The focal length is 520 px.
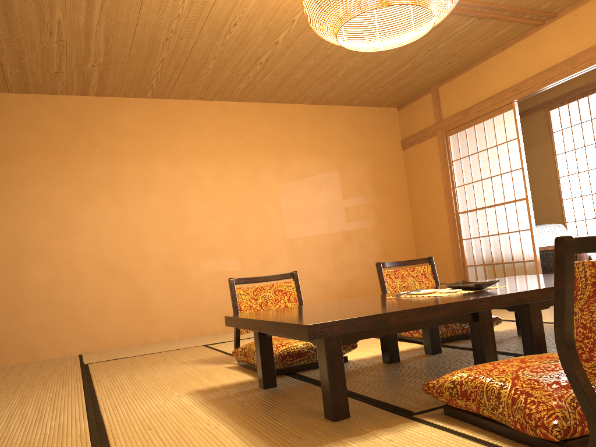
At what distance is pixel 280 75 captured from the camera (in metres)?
5.13

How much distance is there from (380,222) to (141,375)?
12.5 feet

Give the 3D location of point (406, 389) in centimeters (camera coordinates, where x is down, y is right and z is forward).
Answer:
(65, 45, 215)

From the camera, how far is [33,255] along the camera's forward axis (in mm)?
4759

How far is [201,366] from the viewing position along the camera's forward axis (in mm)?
3309

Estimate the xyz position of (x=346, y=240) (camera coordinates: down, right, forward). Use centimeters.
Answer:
(7, 57, 610)

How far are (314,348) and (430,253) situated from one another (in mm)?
3751

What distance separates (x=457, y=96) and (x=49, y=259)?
4.48 m

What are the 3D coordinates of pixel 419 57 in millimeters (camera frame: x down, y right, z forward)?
(-1730, 1193, 5074)

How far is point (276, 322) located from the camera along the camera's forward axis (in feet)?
6.35

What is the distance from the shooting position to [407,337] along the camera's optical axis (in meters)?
3.45

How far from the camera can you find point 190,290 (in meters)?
5.30

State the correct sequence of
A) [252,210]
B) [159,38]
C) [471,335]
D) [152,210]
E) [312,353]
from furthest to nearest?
[252,210]
[152,210]
[159,38]
[312,353]
[471,335]

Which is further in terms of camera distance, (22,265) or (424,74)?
(424,74)

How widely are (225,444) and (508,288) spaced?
4.57 feet

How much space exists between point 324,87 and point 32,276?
3476 mm

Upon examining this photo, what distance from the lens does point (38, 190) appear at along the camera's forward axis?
4840 millimetres

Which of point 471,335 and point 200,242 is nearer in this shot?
point 471,335

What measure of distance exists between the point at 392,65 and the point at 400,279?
8.08 feet

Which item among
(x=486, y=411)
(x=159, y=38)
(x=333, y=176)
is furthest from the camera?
(x=333, y=176)

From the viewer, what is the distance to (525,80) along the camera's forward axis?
478 centimetres

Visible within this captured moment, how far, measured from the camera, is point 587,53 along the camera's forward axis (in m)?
4.20

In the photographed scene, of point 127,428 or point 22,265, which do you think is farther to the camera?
point 22,265
